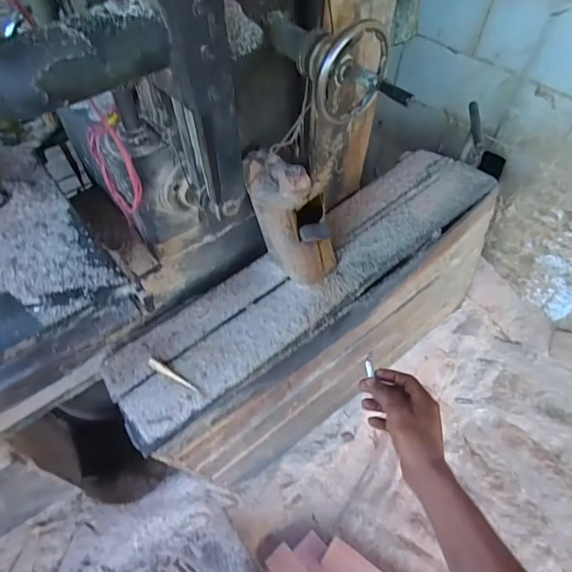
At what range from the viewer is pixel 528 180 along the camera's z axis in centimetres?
130.9

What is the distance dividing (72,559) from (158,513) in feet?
0.798

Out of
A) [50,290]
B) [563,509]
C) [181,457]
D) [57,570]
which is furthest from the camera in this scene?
[563,509]

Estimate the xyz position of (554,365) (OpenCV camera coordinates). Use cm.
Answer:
(100.1, 29.7, 154.1)

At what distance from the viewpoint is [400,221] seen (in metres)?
1.083

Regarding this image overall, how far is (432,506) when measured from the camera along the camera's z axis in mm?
426

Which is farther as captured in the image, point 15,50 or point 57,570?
point 57,570

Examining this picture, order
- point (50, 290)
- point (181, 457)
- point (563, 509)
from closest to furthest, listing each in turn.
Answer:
1. point (50, 290)
2. point (181, 457)
3. point (563, 509)

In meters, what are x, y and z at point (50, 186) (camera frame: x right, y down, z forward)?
(-0.522, -0.221, 0.916)

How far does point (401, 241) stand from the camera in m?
1.040

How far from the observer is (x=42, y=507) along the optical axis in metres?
1.171

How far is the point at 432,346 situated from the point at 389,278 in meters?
0.710

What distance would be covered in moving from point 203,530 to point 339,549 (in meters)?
0.435

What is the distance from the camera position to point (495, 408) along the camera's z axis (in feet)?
5.039

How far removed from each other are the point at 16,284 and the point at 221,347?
416 millimetres

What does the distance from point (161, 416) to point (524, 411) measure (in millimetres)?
1323

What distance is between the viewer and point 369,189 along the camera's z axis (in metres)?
1.202

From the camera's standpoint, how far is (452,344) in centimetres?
161.5

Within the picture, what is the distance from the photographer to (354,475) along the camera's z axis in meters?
1.445

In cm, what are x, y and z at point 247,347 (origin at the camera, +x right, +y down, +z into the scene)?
(-8.5, 13.7, 92.2)

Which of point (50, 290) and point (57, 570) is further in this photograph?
point (57, 570)

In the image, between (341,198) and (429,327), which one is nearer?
(341,198)

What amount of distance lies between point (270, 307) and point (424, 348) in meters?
0.866
